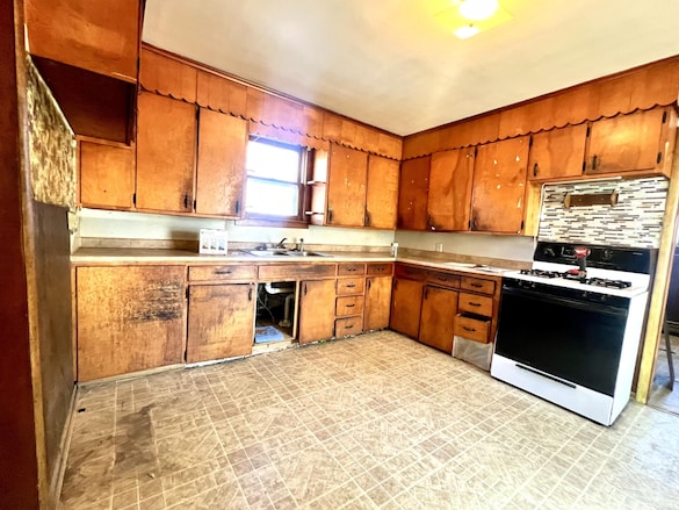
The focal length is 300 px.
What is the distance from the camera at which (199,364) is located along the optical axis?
8.25ft

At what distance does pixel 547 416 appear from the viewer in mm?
2172

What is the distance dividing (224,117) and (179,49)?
56cm

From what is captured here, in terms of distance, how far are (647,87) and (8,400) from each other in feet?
12.7

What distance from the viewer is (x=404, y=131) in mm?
3896

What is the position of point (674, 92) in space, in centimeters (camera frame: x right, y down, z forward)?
(224, -109, 205)

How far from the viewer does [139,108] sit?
229cm

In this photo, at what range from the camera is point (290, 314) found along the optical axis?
3.37 metres

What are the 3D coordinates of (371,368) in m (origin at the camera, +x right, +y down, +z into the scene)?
(0.29, 1.02, 2.70)

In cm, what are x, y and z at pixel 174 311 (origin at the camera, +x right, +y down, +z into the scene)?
(-130, 45, 236)

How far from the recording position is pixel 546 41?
1923mm

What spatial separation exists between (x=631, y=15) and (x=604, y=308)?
1.75 m

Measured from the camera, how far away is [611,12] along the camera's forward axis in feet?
5.43

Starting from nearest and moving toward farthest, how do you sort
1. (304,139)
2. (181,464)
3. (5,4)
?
(5,4)
(181,464)
(304,139)

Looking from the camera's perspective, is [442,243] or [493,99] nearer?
[493,99]

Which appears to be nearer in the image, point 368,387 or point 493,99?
point 368,387

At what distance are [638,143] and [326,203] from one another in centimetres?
264

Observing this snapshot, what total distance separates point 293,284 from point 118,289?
1515 millimetres

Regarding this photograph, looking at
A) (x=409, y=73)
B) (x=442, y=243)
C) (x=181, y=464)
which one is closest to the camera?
(x=181, y=464)

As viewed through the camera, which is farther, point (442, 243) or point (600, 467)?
point (442, 243)

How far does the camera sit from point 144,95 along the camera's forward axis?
91.1 inches

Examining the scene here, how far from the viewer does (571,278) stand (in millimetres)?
2560

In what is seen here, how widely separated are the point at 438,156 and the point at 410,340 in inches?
86.6
